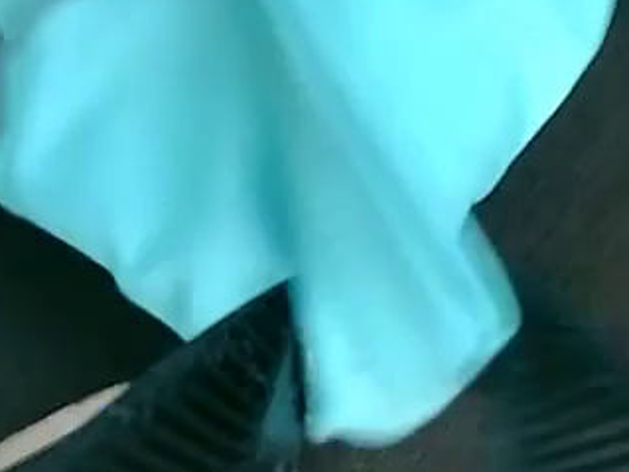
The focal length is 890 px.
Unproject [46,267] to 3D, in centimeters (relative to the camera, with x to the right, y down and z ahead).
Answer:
(-6.9, 0.8, 24.0)

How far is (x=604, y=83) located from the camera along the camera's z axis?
204mm

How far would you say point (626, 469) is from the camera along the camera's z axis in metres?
0.09

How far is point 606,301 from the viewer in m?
0.23

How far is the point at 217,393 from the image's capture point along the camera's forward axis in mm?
108

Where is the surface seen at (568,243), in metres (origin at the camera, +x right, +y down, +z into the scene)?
(0.065, 0.002, 0.225)

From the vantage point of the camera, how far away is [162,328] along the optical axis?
0.809 ft

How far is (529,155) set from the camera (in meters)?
0.21

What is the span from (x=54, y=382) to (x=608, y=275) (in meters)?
0.15

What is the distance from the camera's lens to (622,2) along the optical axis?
19.5 cm

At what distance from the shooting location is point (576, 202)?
0.22 m

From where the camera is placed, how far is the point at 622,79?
20.3 cm

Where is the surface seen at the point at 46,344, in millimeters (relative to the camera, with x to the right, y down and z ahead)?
(-71, 29, 251)
